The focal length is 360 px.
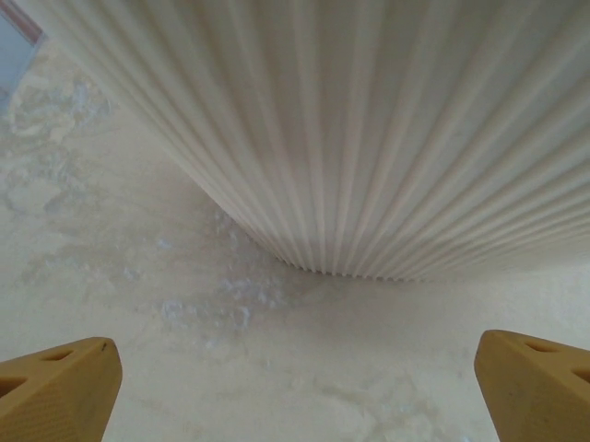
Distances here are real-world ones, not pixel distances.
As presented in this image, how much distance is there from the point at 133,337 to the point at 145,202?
0.08m

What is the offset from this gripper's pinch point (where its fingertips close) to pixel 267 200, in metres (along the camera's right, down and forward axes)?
(-0.008, -0.040, 0.012)

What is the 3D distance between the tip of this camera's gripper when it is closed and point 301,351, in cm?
9.4

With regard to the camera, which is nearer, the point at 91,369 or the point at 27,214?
the point at 91,369

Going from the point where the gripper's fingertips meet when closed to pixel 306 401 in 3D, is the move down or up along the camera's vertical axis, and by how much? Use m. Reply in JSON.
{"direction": "down", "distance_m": 0.055}

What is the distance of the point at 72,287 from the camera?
0.20 meters

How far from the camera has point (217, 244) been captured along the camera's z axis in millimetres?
204

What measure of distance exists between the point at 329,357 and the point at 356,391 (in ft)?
0.07

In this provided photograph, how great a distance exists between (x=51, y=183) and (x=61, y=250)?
48 millimetres

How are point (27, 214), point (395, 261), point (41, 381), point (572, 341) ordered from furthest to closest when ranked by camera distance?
1. point (27, 214)
2. point (572, 341)
3. point (395, 261)
4. point (41, 381)

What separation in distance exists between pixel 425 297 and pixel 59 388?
0.529ft

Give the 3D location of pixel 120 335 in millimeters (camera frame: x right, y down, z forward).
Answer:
(-92, 63, 193)

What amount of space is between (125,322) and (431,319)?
162mm

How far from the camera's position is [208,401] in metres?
0.18

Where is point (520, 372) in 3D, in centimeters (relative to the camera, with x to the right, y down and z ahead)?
(4.9, 3.3, 7.6)

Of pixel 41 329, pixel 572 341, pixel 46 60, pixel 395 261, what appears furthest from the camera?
pixel 46 60

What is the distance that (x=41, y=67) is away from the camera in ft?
0.86

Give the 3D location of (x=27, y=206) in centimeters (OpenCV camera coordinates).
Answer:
(-16.7, -0.8, 22.5)

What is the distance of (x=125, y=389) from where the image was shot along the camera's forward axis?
18.4 centimetres

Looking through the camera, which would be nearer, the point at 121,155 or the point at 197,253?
the point at 197,253

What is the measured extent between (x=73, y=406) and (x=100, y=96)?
229 millimetres

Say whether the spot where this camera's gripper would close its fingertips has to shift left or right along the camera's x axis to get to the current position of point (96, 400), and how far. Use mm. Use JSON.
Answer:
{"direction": "left", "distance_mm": 47}

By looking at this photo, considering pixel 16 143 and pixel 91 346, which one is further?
pixel 16 143

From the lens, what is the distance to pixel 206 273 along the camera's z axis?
0.655 feet

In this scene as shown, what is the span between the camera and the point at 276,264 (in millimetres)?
197

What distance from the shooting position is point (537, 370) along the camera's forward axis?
7.1 centimetres

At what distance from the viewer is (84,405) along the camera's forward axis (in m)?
0.08
